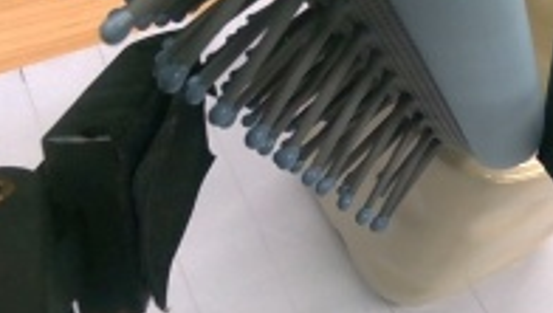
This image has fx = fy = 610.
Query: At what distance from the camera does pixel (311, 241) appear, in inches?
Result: 8.9 in
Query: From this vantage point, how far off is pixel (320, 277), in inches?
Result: 8.7 in
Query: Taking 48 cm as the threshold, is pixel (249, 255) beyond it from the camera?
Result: No
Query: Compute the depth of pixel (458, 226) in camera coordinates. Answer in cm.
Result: 13.9 cm
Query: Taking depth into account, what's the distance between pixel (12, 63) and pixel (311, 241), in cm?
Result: 16.0 cm
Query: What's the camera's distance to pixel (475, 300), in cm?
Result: 21.7 cm
